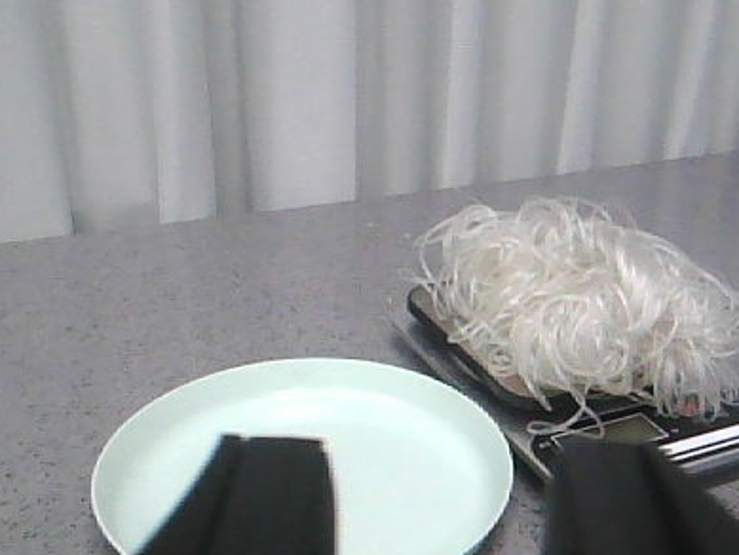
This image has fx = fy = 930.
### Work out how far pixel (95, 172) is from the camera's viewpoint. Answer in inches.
Looks like 29.8 inches.

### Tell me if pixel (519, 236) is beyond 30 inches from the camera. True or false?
false

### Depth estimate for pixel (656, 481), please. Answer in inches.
Looks like 3.9 inches.

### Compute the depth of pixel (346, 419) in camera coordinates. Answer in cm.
48.3 centimetres, roughly.

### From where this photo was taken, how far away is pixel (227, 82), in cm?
The camera is 78.1 centimetres from pixel (227, 82).

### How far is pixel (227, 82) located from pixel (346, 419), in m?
~0.392 metres

